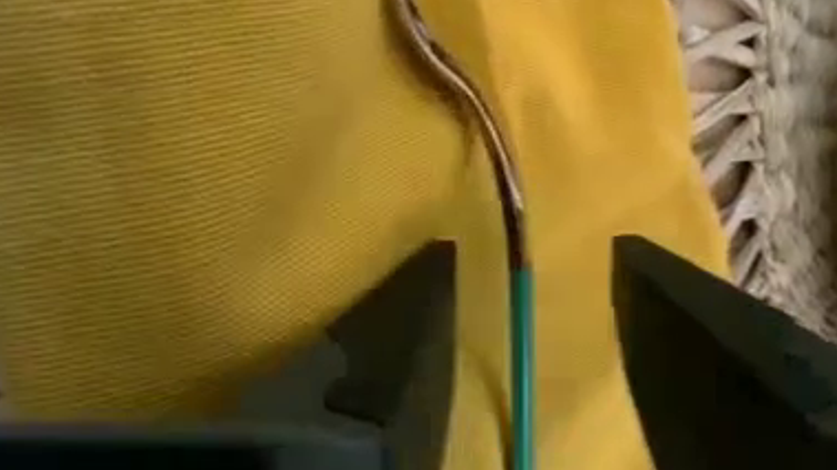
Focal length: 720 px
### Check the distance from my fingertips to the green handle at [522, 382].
0.021 meters

